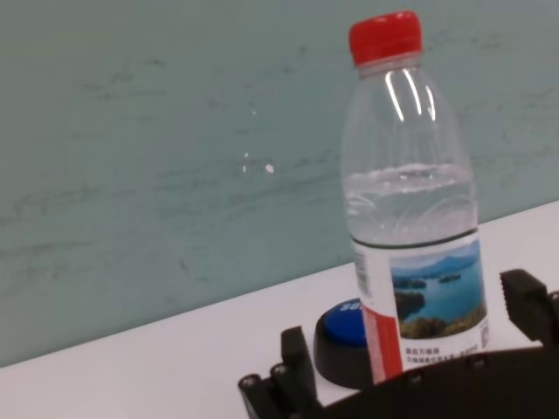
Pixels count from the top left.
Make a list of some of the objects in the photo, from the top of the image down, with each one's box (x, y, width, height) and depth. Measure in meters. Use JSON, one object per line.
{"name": "clear plastic water bottle", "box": [342, 11, 146, 371], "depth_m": 0.232}
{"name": "blue push button", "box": [324, 299, 42, 48], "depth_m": 0.365}

